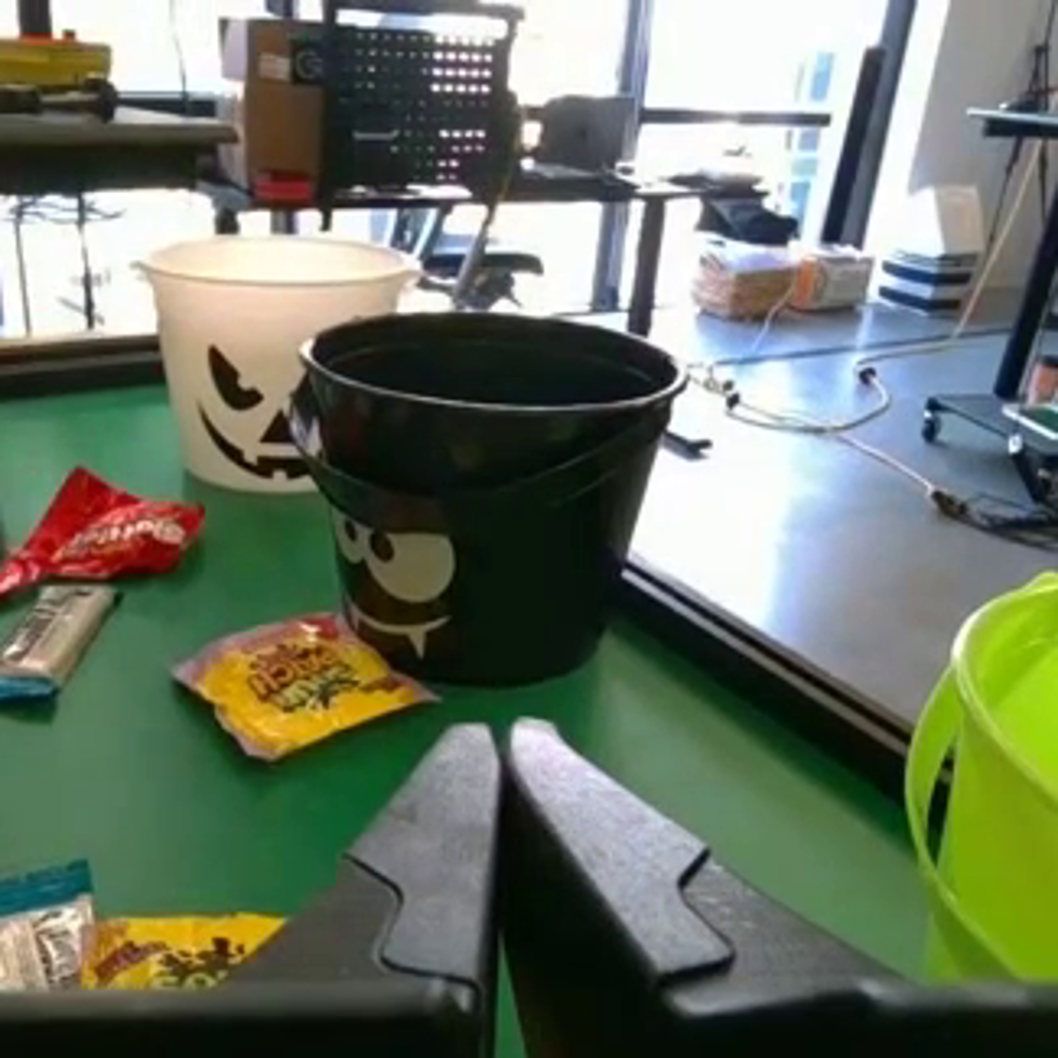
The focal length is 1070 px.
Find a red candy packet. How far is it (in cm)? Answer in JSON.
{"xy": [109, 535], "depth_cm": 49.0}
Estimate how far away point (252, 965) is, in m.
0.061
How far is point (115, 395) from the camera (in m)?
0.729
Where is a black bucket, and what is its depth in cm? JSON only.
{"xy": [476, 418], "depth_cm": 34.7}
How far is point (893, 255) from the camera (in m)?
5.114
